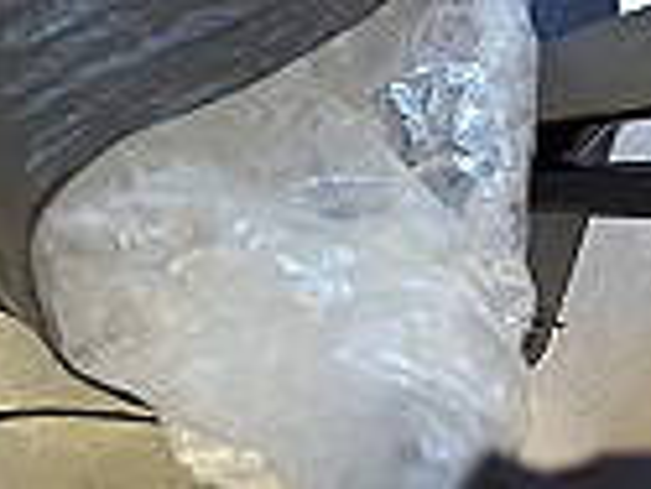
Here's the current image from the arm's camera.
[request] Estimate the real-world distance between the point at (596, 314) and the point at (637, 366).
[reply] approx. 18.5 centimeters
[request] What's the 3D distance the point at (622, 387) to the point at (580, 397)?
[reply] approx. 12.0 centimeters
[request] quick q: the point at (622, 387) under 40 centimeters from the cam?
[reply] no
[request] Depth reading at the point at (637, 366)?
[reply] approx. 104.6 centimeters
